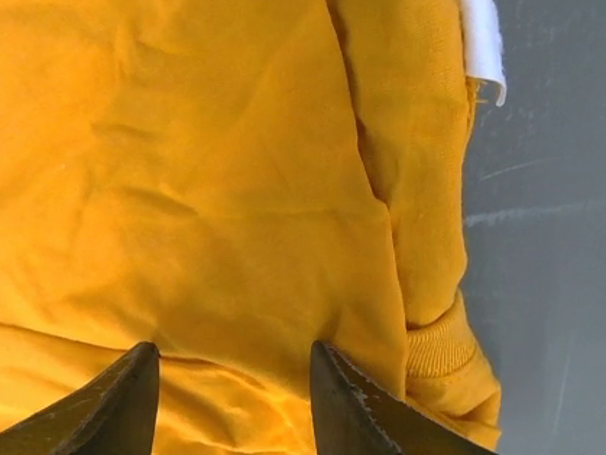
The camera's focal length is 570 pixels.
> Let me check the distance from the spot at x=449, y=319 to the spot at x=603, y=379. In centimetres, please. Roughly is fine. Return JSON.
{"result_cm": 7}
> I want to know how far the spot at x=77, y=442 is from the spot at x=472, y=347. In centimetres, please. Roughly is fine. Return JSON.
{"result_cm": 10}
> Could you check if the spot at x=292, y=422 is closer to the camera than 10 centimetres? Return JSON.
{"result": false}
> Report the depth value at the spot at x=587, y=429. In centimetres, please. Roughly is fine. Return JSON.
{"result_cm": 19}
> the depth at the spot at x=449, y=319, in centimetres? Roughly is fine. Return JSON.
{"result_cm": 14}
